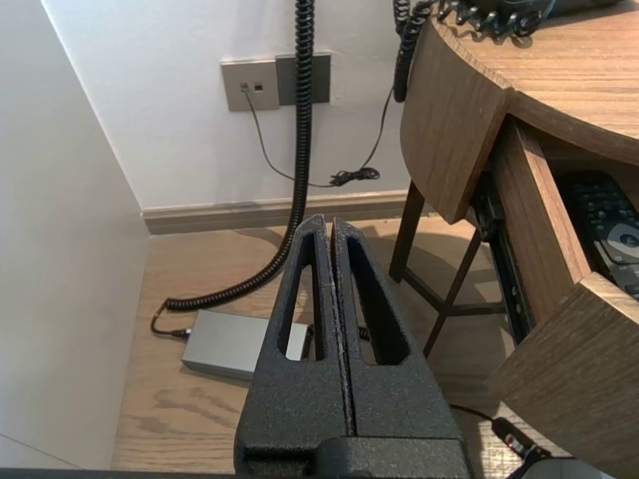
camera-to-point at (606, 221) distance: 13.7 inches
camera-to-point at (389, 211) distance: 38.2 inches
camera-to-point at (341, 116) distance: 30.3 inches
